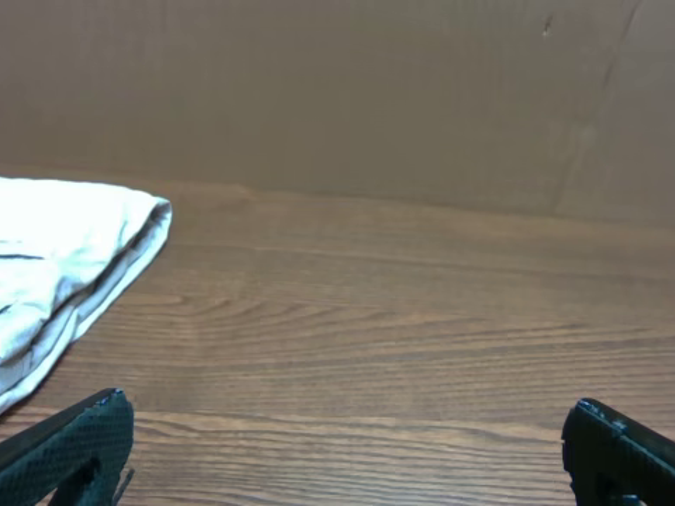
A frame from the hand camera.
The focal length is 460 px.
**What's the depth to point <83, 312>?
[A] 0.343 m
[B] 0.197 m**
A

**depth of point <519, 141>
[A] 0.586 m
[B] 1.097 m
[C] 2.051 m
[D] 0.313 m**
A

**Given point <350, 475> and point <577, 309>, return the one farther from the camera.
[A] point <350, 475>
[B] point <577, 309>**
B

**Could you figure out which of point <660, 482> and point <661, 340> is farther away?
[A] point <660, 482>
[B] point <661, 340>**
B

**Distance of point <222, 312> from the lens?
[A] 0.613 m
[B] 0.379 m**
B

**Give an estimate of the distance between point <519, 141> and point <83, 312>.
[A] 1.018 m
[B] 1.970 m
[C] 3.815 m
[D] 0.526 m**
D

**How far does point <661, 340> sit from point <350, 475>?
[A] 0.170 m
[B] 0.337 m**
B

